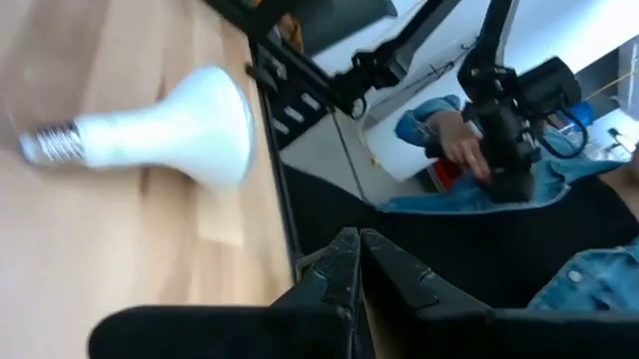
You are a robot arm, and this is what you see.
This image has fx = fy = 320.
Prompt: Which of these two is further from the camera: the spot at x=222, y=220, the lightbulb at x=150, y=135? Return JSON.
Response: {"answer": "spot at x=222, y=220"}

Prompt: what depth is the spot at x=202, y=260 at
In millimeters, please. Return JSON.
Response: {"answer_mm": 217}

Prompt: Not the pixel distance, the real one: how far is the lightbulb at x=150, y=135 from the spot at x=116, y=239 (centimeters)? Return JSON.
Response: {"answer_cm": 6.3}

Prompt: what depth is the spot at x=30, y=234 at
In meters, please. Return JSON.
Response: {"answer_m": 0.155}

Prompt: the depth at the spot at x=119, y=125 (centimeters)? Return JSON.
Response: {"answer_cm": 17.9}

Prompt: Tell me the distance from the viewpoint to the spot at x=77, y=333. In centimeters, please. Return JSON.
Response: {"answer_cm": 14.9}

